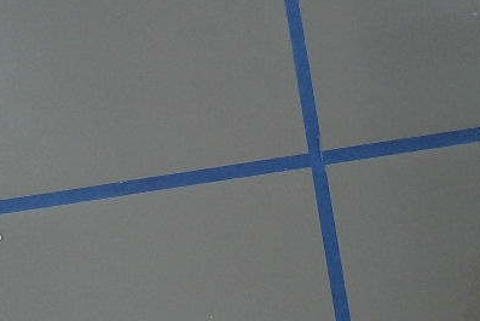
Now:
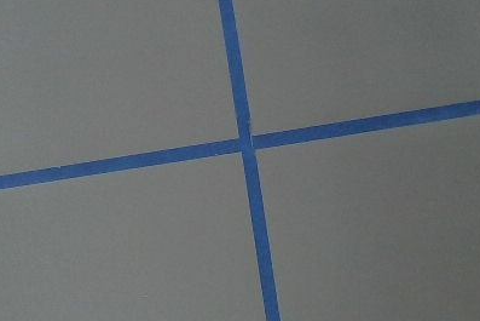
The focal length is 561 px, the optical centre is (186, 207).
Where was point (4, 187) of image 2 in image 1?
[63, 202]
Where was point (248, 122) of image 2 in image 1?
[317, 138]
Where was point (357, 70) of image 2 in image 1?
[427, 87]
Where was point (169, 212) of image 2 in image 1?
[237, 229]
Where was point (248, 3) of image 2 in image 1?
[316, 19]
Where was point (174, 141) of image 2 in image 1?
[242, 156]
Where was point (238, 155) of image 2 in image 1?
[308, 170]
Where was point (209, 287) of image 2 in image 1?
[279, 307]
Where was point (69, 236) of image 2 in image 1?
[132, 254]
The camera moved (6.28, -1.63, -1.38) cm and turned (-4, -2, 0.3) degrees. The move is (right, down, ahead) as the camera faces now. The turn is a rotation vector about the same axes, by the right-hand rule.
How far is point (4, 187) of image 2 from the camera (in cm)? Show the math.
In image 1: (63, 202)
Lens distortion: small
Without the rotation = (63, 202) rotated by (4, 2, -0.3) degrees = (83, 164)
Disparity in x = 83 - 4 = 79 px
Pixels from centre = 83 - 186 = -103 px
Depth = (focal length * move right - pixels from centre * move ahead) / disparity = (561 * 6.28 - (-103) * (-1.38)) / 79 = (3523.08 - 142.14) / 79 = 3380.94 / 79 = 42.8 cm
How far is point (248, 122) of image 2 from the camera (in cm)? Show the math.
In image 1: (317, 138)
Lens distortion: small
Without the rotation = (317, 138) rotated by (4, 2, -0.3) degrees = (339, 96)
Disparity in x = 339 - 248 = 91 px
Pixels from centre = 339 - 186 = 153 px
Depth = (focal length * move right - pixels from centre * move ahead) / disparity = (561 * 6.28 - 153 * (-1.38)) / 91 = (3523.08 - (-211.14)) / 91 = 3734.22 / 91 = 41.0 cm
